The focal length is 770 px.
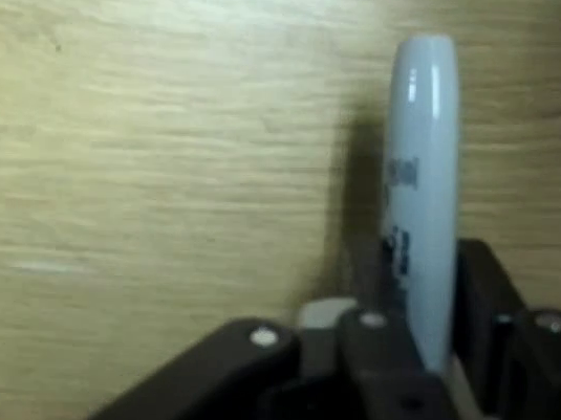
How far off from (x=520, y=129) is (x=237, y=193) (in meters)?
0.08

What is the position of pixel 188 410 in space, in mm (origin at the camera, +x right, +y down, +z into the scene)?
(-12, 27, 101)

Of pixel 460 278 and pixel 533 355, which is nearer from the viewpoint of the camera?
pixel 533 355

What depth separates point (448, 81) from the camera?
0.16m

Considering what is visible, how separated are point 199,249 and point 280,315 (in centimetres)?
3.0

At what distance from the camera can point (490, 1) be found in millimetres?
206

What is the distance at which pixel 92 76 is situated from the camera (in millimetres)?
200

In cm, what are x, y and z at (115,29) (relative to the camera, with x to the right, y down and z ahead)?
(-4.3, -4.7, 19.8)

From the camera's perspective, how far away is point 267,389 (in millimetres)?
115

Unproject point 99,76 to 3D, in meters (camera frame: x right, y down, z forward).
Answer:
(-0.047, -0.035, 0.200)

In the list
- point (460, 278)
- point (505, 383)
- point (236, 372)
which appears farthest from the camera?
point (460, 278)

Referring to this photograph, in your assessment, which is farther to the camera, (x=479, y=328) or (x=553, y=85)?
(x=553, y=85)

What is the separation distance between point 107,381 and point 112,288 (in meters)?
0.03

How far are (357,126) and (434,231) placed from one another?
0.06 metres

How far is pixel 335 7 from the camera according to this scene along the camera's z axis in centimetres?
20.3

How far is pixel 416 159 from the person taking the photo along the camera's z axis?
15.5 centimetres

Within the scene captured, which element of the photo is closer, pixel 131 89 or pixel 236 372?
pixel 236 372

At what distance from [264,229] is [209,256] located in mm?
17

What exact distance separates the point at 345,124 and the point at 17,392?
117mm

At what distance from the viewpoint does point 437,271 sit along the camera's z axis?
15.4 cm

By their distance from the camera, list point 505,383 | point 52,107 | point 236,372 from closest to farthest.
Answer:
1. point 236,372
2. point 505,383
3. point 52,107

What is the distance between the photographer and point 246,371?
11.1 cm

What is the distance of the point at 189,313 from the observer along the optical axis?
21.3cm
